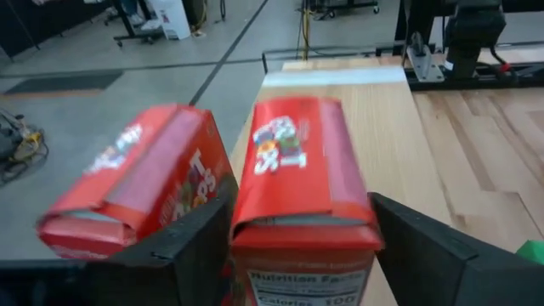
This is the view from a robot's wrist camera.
In this picture, how far from the camera is the light plank at (399, 145)?
A: 1.29 m
B: 0.27 m
C: 0.12 m
D: 0.59 m
-> B
Measure how much further back the spot at pixel (221, 87) is relative to the spot at pixel (142, 203).
A: 1.00 m
B: 2.48 m
C: 1.58 m
-> B
What's the camera depth reading for the spot at pixel (58, 130)?
A: 1.64 m
B: 1.12 m
C: 2.39 m
D: 0.77 m
-> C
Can you tell how far the spot at pixel (114, 14) is from the camera?
A: 9.27 m
B: 2.61 m
C: 4.92 m
-> C
Distance from camera to the spot at pixel (78, 158): does it exceed 1.2 m?
A: Yes
B: No
-> A
How much distance separates the camera from the spot at pixel (50, 99)?
A: 0.76 m
B: 2.89 m
C: 1.48 m
D: 5.63 m
-> B
Taking 0.04 m as the threshold, is the spot at pixel (249, 280) beyond it from the camera?
A: No
B: Yes
-> B
